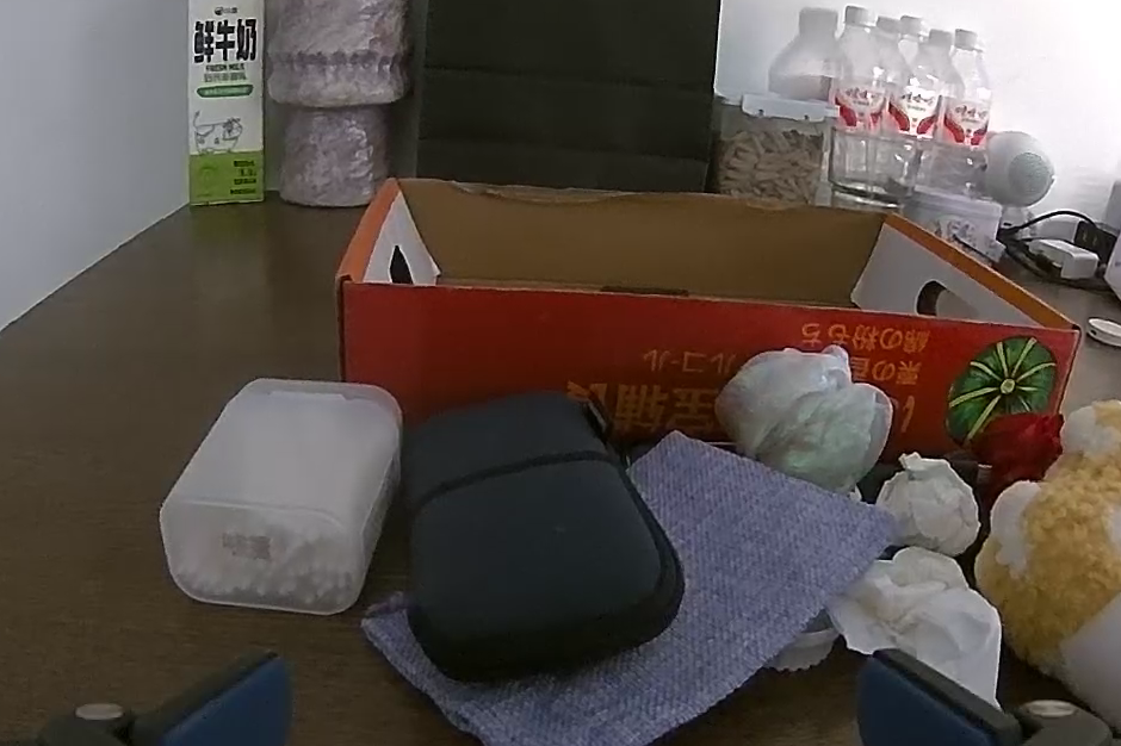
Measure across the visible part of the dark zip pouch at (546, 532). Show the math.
Physical span: about 7.1 cm
Endpoints: (407, 552), (656, 518)
Apparent span = sqrt((656 - 407)^2 + (552 - 518)^2) = 251 px
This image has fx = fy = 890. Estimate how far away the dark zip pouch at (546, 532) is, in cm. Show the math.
Depth = focal length * physical span / apparent span = 890 * 7.1 / 251 = 25.2 cm
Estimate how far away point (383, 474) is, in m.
0.29
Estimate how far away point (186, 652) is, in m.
0.24
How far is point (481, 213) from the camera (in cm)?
53.6
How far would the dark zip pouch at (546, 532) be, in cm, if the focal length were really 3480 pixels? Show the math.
Depth = focal length * physical span / apparent span = 3480 * 7.1 / 251 = 98.4 cm
